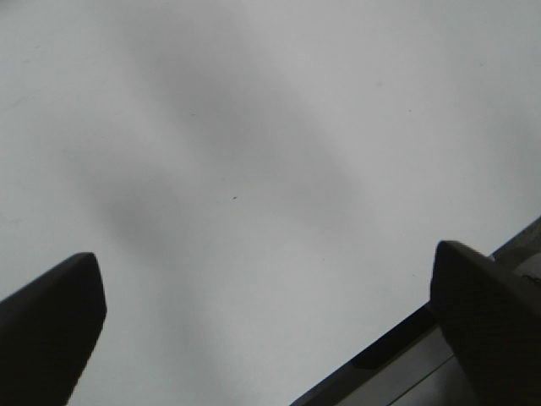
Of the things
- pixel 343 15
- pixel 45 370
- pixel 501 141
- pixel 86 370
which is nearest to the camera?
pixel 45 370

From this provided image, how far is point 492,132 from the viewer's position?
0.32m

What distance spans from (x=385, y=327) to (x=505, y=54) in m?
0.22

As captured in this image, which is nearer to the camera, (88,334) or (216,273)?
(88,334)

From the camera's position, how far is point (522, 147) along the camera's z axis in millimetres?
322

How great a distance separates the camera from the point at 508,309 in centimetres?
8.9

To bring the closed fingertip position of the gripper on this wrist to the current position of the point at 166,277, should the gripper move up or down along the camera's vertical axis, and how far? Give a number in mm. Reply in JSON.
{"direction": "down", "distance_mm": 28}

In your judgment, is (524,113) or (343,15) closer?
(343,15)

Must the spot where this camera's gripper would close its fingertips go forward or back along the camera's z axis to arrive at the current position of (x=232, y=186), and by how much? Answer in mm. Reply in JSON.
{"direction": "forward", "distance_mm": 158}

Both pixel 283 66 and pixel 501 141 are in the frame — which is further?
pixel 501 141

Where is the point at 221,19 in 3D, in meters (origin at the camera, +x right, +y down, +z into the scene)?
(-0.031, -0.108, 0.274)

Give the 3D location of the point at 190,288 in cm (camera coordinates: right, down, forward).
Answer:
(-5.1, 6.8, 27.5)

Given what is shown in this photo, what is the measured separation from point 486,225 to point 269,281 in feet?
0.56

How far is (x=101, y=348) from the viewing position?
0.27 meters

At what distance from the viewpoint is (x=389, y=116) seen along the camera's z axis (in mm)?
300

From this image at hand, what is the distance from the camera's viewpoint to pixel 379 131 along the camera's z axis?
0.981 ft

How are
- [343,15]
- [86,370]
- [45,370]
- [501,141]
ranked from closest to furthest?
[45,370]
[86,370]
[343,15]
[501,141]

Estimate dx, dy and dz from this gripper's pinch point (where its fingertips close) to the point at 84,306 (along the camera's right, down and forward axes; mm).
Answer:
(-48, 0, -10)

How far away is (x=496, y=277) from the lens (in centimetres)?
9.5

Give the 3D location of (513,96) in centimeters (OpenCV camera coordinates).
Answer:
(18.6, -6.7, 32.0)

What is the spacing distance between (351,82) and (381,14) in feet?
0.17

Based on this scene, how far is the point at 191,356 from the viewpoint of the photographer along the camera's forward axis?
276mm

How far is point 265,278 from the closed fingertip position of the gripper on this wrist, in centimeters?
16.7

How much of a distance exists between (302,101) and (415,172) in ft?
0.32

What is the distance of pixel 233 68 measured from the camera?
277 mm

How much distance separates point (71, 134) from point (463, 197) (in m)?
0.28

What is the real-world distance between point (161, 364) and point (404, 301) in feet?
0.57
